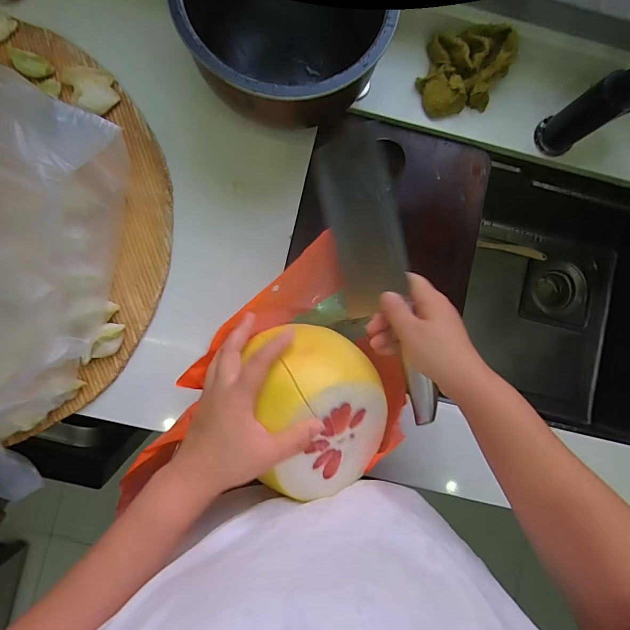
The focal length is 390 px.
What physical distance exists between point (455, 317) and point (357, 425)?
5.22 inches

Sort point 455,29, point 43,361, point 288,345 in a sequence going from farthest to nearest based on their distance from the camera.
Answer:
point 455,29, point 43,361, point 288,345

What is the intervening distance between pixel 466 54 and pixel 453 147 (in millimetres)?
109

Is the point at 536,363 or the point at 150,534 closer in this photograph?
the point at 150,534

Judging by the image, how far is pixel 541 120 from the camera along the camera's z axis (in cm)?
54.7

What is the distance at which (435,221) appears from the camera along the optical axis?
530 mm

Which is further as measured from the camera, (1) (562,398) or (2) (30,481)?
(1) (562,398)

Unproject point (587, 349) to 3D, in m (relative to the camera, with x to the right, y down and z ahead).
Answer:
(0.523, 0.067, 0.755)

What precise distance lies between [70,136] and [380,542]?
0.464m

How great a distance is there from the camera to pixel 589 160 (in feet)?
1.812

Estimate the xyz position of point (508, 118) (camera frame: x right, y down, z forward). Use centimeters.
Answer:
(26.9, -27.4, 54.7)

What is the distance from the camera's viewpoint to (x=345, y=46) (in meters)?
0.530

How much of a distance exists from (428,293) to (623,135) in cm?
43.5

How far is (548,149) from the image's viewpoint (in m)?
0.534

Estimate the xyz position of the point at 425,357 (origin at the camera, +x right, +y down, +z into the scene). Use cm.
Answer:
(9.8, 3.8, 35.0)

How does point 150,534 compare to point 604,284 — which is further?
point 604,284

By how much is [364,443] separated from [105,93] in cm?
50.8

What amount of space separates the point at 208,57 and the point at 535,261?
2.236 feet

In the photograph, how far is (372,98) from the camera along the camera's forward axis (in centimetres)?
53.0

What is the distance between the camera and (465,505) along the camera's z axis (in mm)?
549

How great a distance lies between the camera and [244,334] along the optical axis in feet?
1.198

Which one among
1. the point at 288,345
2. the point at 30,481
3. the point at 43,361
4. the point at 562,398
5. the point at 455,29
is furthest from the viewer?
the point at 562,398

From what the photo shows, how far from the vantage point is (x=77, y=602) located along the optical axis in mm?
250
